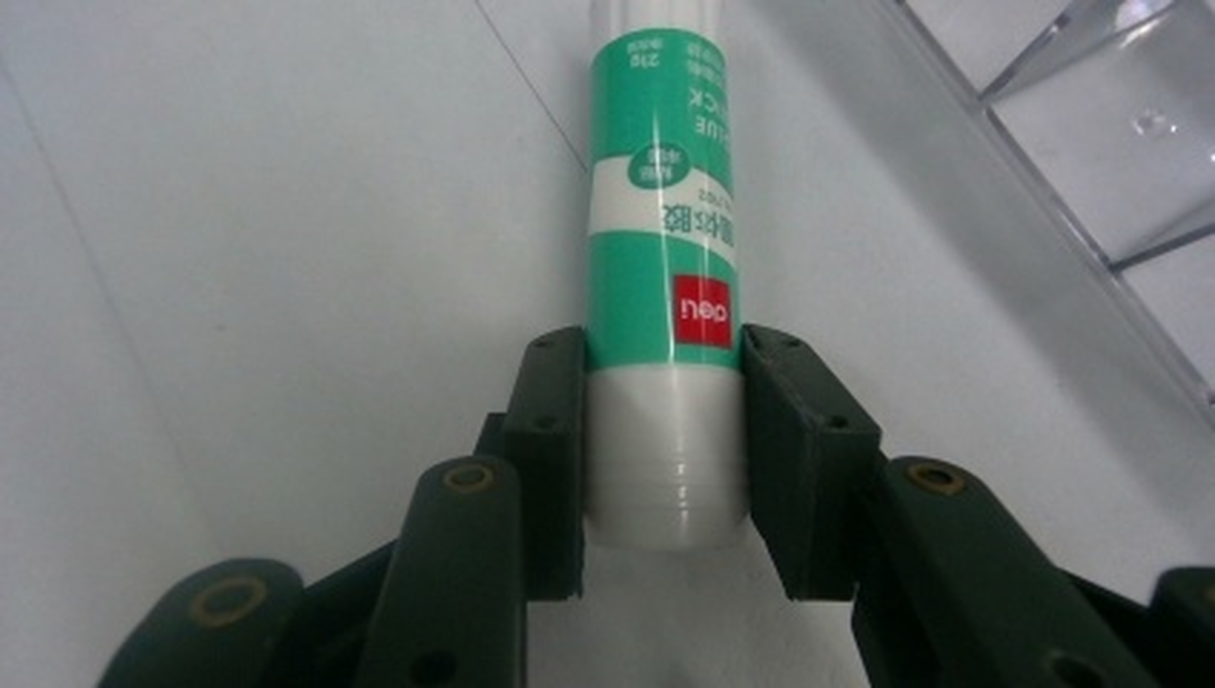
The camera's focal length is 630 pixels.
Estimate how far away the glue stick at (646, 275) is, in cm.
8.3
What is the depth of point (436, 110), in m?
0.128
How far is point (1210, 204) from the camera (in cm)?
12.2
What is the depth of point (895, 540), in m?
0.061
